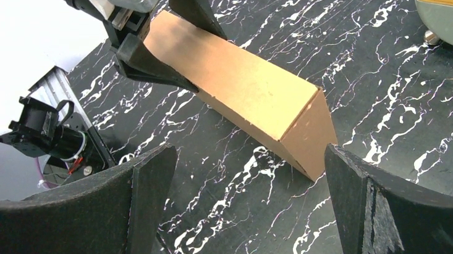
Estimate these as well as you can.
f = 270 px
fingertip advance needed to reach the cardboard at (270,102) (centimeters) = 9
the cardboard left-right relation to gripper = right
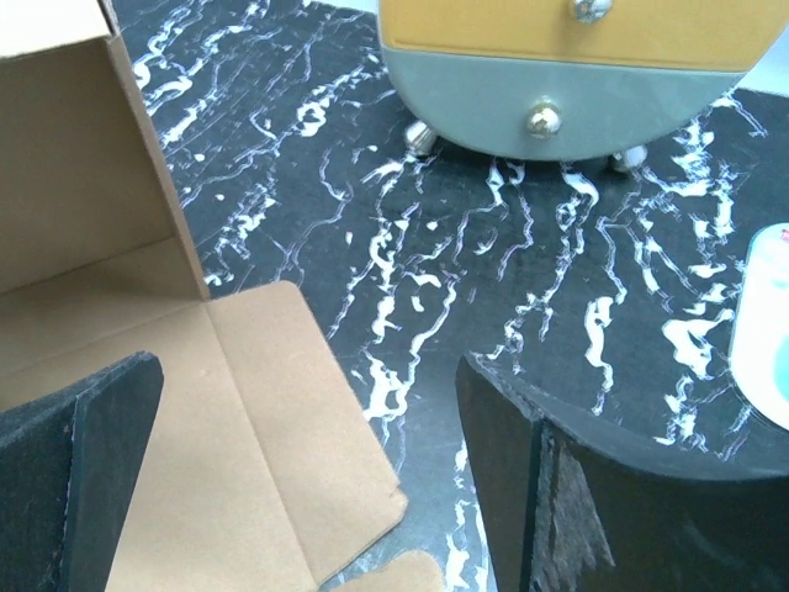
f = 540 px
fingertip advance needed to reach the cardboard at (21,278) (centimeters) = 15
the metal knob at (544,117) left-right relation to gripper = right
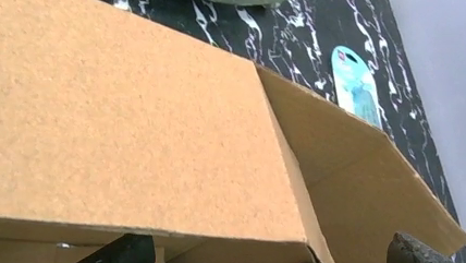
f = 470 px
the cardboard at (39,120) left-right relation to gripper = left
